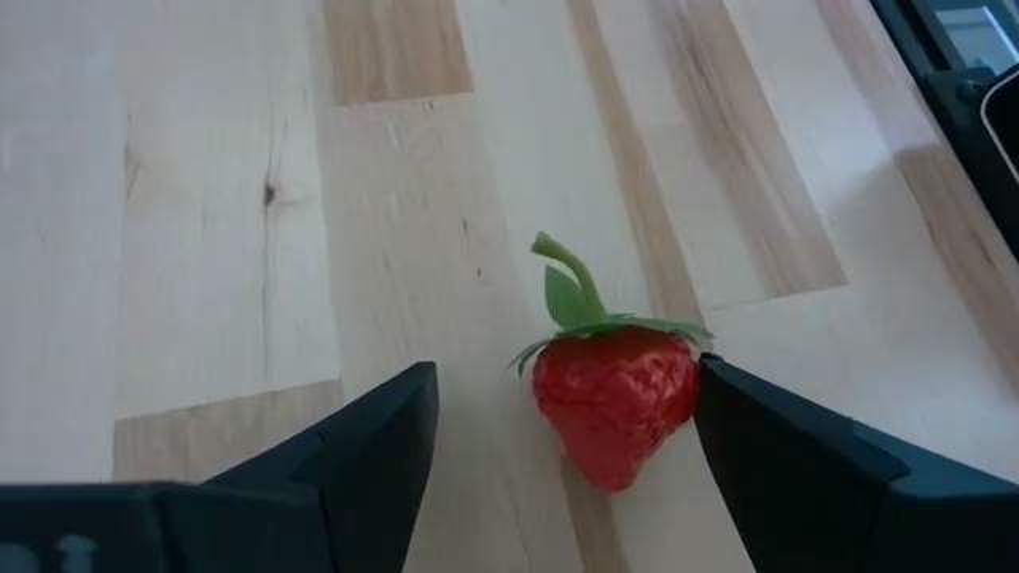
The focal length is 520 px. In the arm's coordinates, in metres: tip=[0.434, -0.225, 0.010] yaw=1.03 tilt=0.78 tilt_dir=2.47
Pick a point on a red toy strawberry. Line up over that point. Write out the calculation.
Red toy strawberry: at (613, 400)
Where the gripper would land: (562, 382)
Gap right in the picture ≈ 0.005 m
Gap up in the picture ≈ -0.008 m
Picture right, in the arm's axes = (cos(yaw), sin(yaw)) = (cos(1.03), sin(1.03)) = (0.515, 0.857)
Picture up, in the arm's axes = (-sin(yaw), cos(yaw)) = (-0.857, 0.515)
Move = gap right × picture right + gap up × picture up = 0.005 × (0.515, 0.857) + (-0.008) × (-0.857, 0.515) = (0.009, 0.000) m
Goal = tip + move = (0.434, -0.225) + (0.009, 0.000) = (0.443, -0.225) m
Length of the move = √(0.009² + 0.000²) = 0.009 m
Lined up to begin with (within 0.02 m)? 0.009 < 0.02, so yes
